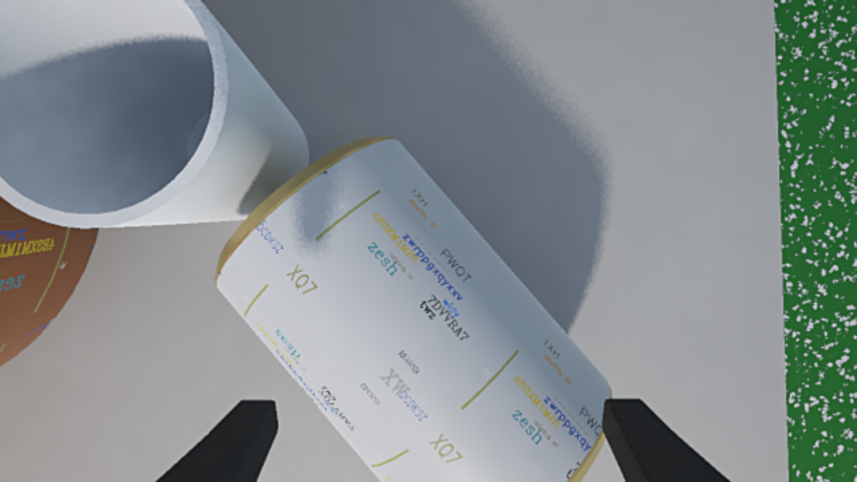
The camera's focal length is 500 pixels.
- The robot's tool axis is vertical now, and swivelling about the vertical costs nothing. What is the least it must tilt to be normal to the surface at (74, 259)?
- Roughly 75°.
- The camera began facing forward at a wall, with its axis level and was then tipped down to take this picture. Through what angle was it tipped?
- Roughly 88°.
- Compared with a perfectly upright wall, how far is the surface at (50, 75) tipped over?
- Roughly 4°.
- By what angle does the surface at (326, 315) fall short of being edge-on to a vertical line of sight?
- Roughly 78°.
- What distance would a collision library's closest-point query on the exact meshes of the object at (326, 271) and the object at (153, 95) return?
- Roughly 0.009 m.
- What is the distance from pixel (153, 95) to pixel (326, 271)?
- Roughly 0.098 m.
